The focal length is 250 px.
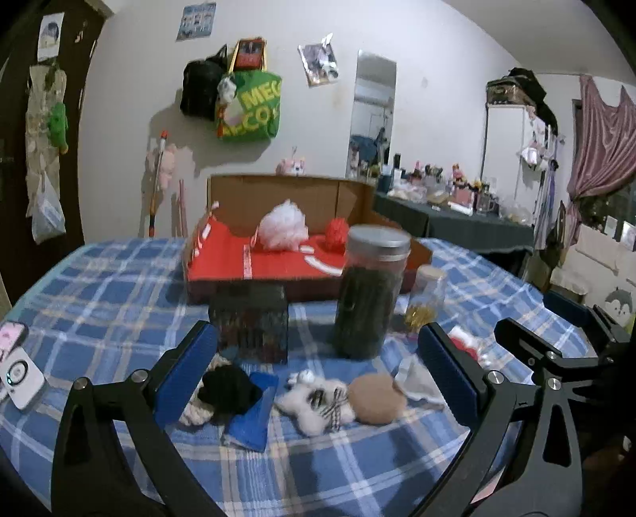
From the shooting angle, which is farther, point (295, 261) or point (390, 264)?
point (295, 261)

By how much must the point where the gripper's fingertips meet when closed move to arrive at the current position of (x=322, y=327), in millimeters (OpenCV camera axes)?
(7, 50, 147)

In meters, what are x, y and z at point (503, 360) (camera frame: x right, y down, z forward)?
(0.233, 0.132, 0.217)

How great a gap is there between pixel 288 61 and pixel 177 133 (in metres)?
0.748

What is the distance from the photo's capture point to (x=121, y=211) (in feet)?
3.682

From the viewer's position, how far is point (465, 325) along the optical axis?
28.5cm

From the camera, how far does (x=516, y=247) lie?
1236 mm

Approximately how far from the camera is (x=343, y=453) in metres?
0.135

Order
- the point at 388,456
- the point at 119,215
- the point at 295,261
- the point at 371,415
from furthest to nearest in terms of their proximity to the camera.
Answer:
1. the point at 119,215
2. the point at 295,261
3. the point at 371,415
4. the point at 388,456

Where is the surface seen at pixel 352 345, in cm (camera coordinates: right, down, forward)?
(3.6, 9.1, 22.9)

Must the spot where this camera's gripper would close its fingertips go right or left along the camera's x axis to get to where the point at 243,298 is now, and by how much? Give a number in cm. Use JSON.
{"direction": "left", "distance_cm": 6.4}

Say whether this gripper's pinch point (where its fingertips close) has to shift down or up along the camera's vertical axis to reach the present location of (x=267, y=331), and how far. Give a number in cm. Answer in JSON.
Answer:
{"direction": "down", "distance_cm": 3.2}

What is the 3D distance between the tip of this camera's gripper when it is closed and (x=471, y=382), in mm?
87

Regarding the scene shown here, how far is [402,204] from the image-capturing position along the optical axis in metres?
1.081

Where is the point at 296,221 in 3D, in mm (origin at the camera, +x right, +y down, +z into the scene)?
(-36, -61, 456)

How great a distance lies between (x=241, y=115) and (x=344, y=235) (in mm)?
921

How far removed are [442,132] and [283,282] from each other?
1.844 m

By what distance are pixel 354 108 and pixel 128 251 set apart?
4.633ft

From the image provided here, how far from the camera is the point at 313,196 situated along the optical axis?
53.6 centimetres

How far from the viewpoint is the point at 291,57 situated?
1.077 meters

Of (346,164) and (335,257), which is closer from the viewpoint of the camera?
(335,257)

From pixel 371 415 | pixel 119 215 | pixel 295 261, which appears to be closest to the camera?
pixel 371 415

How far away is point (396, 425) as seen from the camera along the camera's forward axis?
0.517 feet

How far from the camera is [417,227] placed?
0.977m

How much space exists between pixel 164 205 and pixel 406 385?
56.91 inches

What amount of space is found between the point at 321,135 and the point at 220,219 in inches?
41.52
